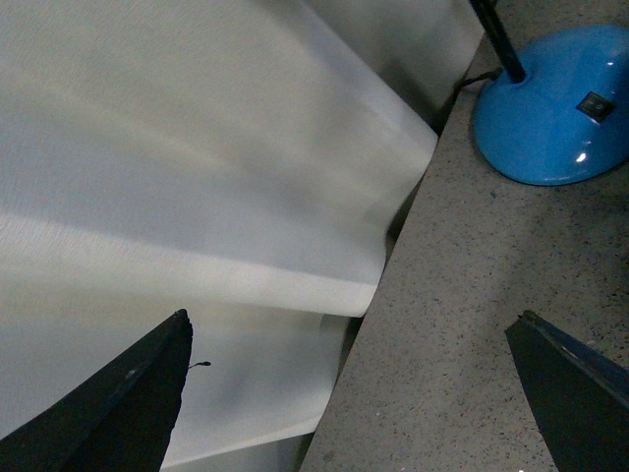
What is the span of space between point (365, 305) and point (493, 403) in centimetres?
14.6

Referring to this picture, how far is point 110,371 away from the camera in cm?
7.4

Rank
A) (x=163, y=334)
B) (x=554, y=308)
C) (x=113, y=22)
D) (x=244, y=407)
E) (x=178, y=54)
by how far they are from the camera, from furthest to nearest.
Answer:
(x=244, y=407) → (x=554, y=308) → (x=178, y=54) → (x=113, y=22) → (x=163, y=334)

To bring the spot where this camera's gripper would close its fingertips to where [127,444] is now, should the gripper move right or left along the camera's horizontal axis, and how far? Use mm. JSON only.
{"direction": "left", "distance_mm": 43}

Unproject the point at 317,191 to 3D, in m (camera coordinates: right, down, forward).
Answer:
(0.003, -0.047, 0.369)

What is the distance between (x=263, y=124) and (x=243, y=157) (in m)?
0.030

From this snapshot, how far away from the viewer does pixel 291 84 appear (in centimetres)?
26.9

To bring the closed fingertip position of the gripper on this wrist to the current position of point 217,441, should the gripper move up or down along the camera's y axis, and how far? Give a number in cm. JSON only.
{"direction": "down", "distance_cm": 14.2}

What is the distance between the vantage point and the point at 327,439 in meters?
0.414

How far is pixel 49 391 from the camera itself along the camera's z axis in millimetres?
232

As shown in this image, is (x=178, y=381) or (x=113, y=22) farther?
(x=113, y=22)

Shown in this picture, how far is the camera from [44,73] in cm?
19.1

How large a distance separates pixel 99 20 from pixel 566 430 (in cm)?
24.6

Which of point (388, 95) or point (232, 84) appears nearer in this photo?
point (232, 84)

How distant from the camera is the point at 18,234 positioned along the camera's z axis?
0.170 meters

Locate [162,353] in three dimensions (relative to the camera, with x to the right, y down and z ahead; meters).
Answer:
(-0.031, 0.023, 0.081)

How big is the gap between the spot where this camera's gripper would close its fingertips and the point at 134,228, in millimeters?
151

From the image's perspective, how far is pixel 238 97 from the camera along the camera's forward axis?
0.264 meters

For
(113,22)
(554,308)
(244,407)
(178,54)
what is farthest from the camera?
(244,407)

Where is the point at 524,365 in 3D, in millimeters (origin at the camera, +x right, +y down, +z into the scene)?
(51, 30, 95)

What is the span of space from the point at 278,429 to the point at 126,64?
1.081ft

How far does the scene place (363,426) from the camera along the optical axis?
0.388m

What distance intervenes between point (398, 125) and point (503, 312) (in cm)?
18.3

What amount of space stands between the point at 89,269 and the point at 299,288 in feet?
0.526

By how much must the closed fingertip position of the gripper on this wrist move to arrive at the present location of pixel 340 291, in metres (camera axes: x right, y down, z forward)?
(0.015, 0.025, 0.262)

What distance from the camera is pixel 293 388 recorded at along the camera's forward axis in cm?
38.8

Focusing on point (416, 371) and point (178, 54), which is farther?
point (416, 371)
